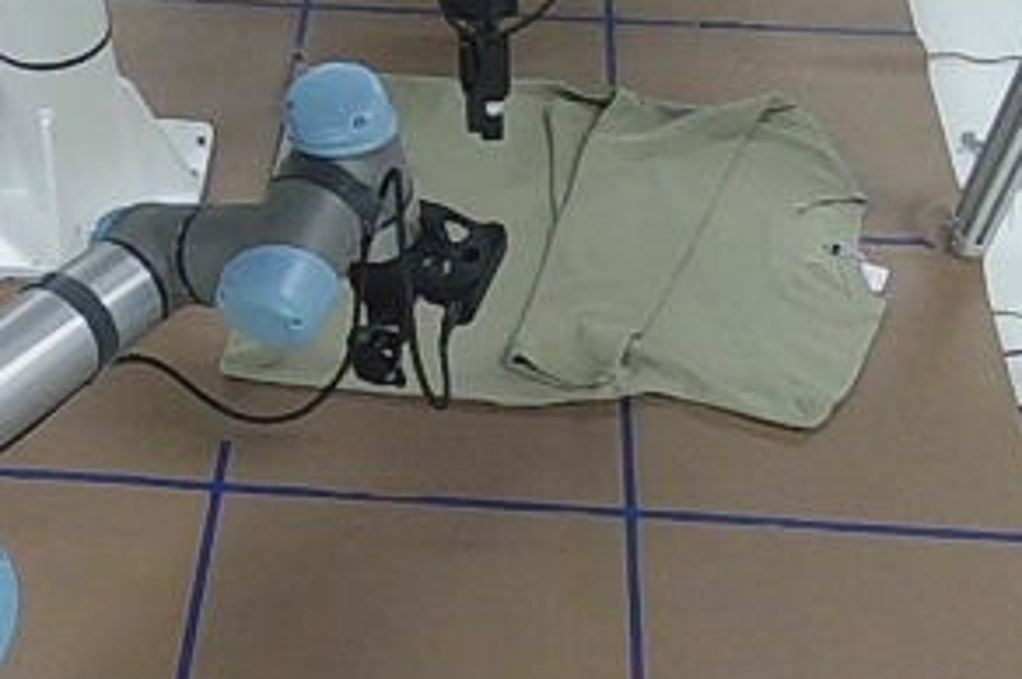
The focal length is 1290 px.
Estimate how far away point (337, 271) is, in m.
0.90
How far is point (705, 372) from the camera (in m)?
1.32
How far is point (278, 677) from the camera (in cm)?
113.2
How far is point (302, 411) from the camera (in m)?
1.30
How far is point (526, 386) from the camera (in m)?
1.32
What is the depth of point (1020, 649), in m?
1.15
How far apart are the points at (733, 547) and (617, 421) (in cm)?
17.8
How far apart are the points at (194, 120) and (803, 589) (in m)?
0.90
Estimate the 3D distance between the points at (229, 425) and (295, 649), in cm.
27.1
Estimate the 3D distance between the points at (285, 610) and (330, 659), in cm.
6.6
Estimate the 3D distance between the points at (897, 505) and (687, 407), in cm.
22.2
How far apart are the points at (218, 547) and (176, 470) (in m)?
0.10
